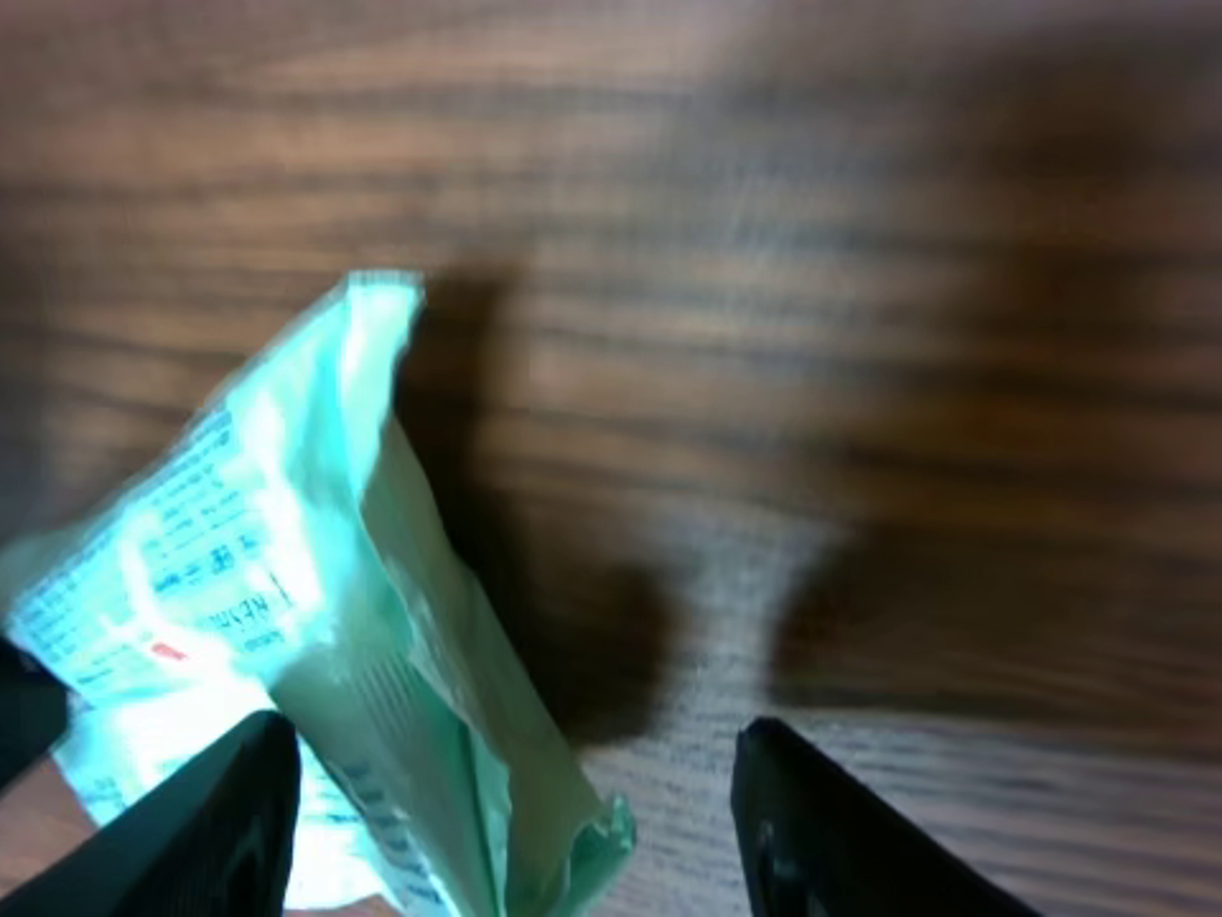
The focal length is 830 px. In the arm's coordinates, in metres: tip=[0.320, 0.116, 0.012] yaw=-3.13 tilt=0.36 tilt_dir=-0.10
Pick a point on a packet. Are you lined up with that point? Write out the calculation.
Packet: at (260, 584)
Spot straight below the gripper: (573, 660)
Gap right in the image ≈ -0.034 m
Gap up in the image ≈ 0.014 m
Image right, in the arm's axes = (cos(yaw), sin(yaw)) = (cos(-3.13), sin(-3.13)) = (-1.000, -0.012)
Image up, in the arm's axes = (-sin(yaw), cos(yaw)) = (0.012, -1.000)
Move = gap right × image right + gap up × image up = -0.034 × (-1.000, -0.012) + 0.014 × (0.012, -1.000) = (0.034, -0.014) m
Goal = tip + move = (0.320, 0.116) + (0.034, -0.014) = (0.354, 0.102) m
Distance to move = √(0.034² + (-0.014)²) = 0.037 m
Lined up (within 0.02 m)? 0.037 ≥ 0.02, so no
